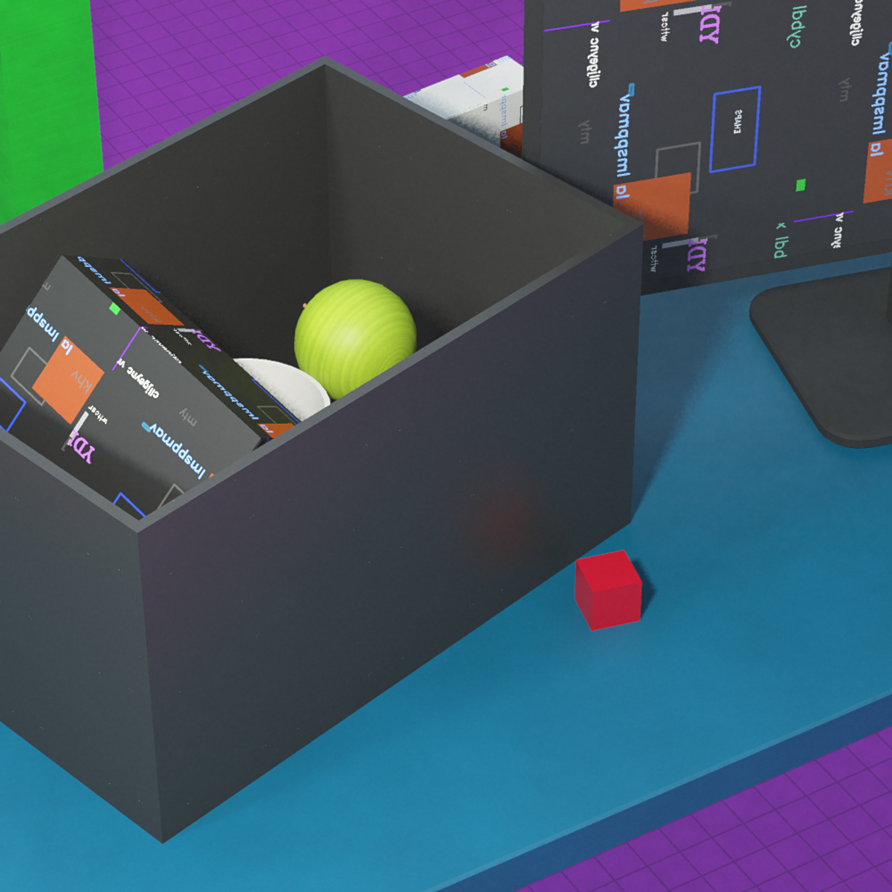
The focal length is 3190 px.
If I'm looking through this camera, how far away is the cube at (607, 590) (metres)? 1.85 m
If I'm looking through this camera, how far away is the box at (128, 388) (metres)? 1.69 m
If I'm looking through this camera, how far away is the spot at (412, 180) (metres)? 1.93 m
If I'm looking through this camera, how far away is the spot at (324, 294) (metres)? 1.80 m
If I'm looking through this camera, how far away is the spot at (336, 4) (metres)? 4.17 m
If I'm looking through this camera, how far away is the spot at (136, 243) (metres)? 1.89 m
